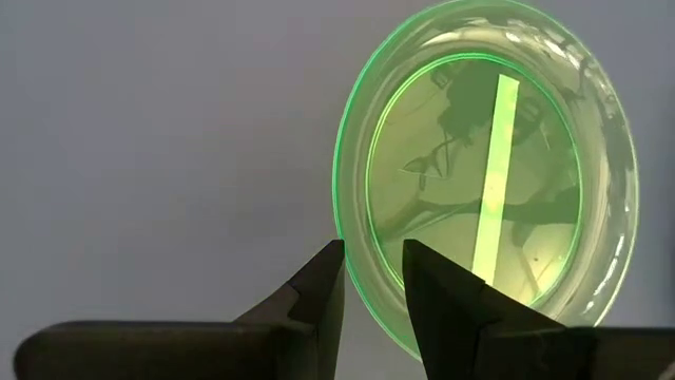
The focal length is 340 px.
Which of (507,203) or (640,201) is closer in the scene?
(507,203)

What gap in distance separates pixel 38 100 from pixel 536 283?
20.1 cm

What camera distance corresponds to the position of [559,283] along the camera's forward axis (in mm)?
162

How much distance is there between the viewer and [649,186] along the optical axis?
186mm

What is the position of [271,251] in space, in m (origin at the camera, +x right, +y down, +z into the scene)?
(-0.024, 0.020, 0.119)

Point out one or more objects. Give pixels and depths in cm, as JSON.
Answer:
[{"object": "loose small green plate", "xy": [490, 174], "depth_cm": 15.1}]

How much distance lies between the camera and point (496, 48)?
15.1cm

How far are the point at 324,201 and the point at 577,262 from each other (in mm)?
131

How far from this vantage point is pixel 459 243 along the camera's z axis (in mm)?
145

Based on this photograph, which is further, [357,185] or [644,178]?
[644,178]

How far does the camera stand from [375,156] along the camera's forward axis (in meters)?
0.134

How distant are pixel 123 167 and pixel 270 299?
0.237 feet

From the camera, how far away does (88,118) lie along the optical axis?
102 millimetres

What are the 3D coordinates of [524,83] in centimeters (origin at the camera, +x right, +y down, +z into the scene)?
(8.6, -5.1, 15.8)

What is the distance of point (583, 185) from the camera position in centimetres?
16.7

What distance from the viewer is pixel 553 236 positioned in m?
0.162

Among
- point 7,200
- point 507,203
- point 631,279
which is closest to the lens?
point 7,200

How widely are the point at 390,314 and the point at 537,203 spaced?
0.088 metres
